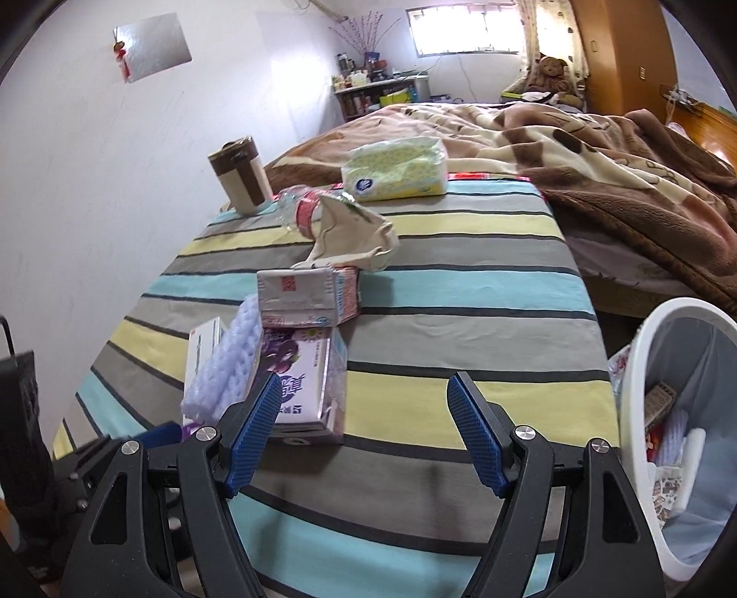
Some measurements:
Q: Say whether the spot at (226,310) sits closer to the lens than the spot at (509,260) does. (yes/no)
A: no
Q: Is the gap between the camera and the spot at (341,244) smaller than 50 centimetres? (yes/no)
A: yes
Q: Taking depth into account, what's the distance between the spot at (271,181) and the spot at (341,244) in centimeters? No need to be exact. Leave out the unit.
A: 51
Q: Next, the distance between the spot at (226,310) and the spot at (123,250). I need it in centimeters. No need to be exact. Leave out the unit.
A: 108
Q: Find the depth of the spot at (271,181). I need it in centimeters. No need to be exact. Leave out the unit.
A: 64
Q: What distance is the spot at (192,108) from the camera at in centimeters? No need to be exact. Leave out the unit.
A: 96
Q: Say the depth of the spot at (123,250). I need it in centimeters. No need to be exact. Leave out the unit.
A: 87
